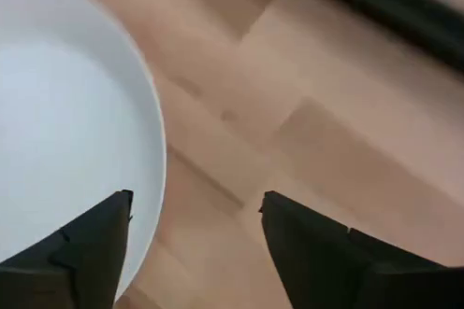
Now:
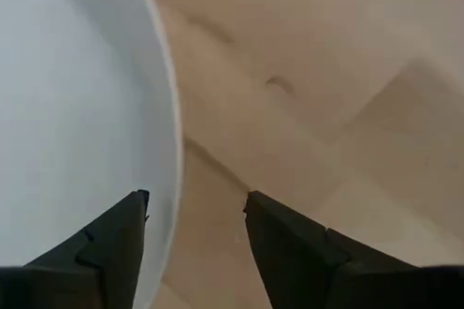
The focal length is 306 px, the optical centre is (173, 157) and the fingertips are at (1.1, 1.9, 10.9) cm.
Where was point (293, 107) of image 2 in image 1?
[238, 129]
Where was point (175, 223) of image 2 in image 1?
[160, 210]
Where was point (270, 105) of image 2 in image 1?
[225, 128]
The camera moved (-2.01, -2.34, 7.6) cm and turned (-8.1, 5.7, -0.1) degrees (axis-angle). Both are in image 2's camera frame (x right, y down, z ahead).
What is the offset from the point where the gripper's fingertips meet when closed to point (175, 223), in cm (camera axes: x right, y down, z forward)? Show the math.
In image 1: (160, 210)
Lens distortion: small
With the camera's turn undone = (160, 210) rotated by (8.1, -5.7, 0.1) degrees = (130, 166)
Disparity in y = 166 - 223 = -57 px
Pixels from centre = 166 - 157 = 9 px
Depth = (focal length * move down - pixels from centre * move ahead) / disparity = (306 * (-2.34) - 9 * 7.6) / (-57) = (-716.04 - 68.4) / (-57) = -784.44 / (-57) = 13.8 cm
Right of the camera = (x - centre x) * depth / focal length = (175 - 173) * 13.8 / 306 = 0.1 cm
Down from the camera = (y - centre y) * depth / focal length = (223 - 157) * 13.8 / 306 = 3.0 cm
From the fingertips = (right, down, depth) - fingertips = (0.1, 3.0, 13.8) - (1.1, 1.9, 10.9) = (-1.0, 1.1, 2.9) cm
Is that point where the fingertips would close? no
